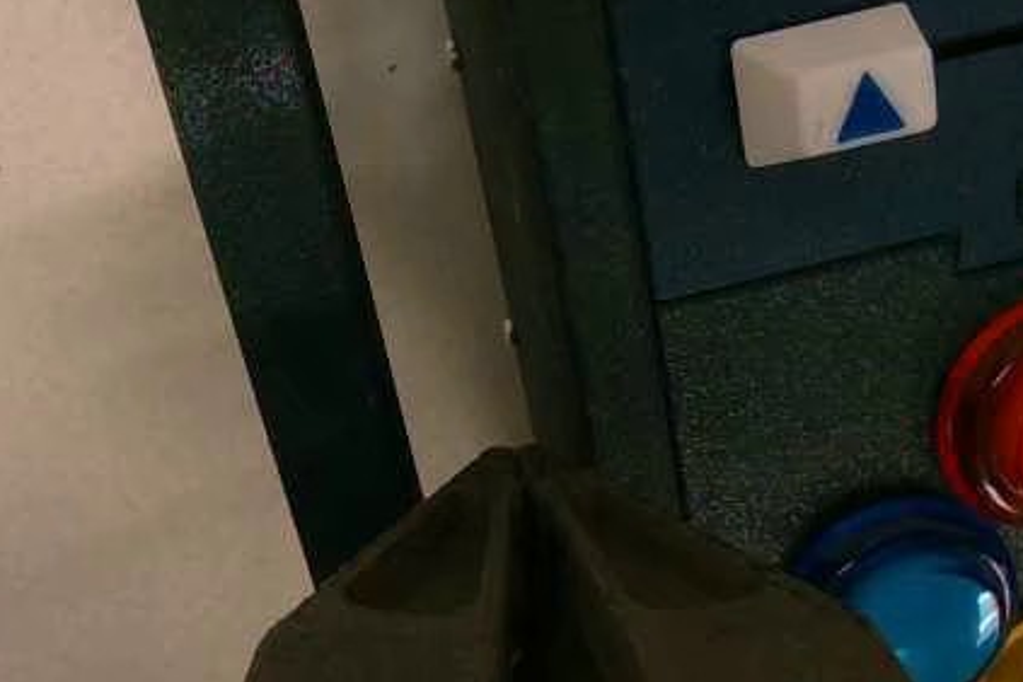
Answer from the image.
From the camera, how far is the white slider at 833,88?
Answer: 0.11 metres, roughly.
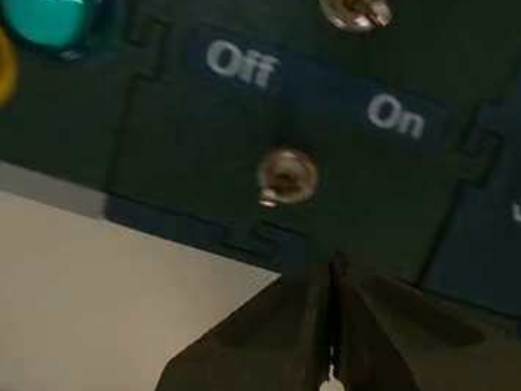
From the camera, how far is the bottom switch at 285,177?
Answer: 0.18 metres, roughly.
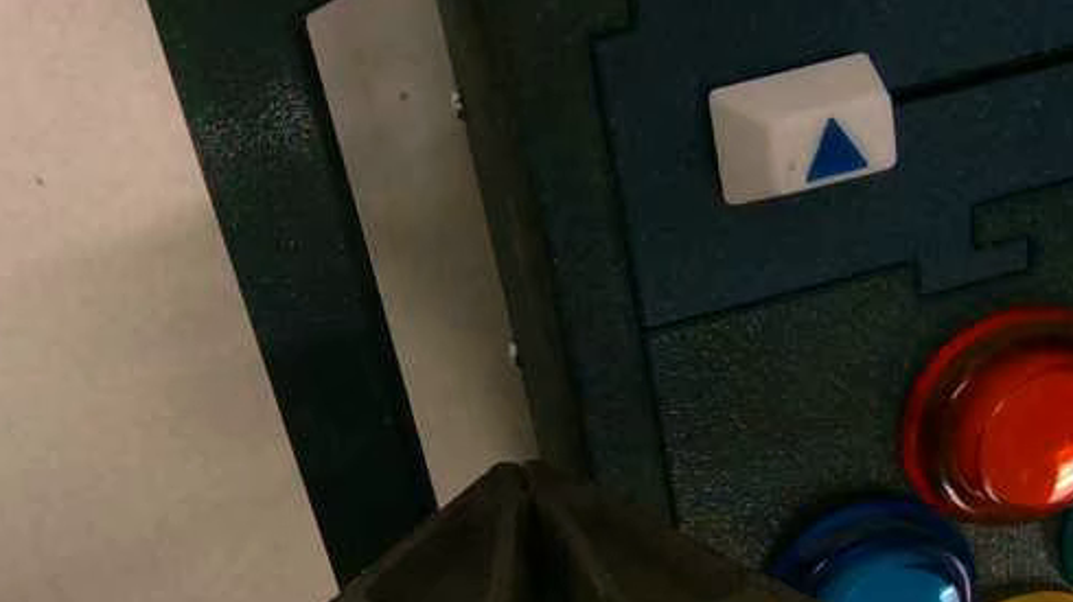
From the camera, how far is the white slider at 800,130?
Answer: 0.11 metres, roughly.
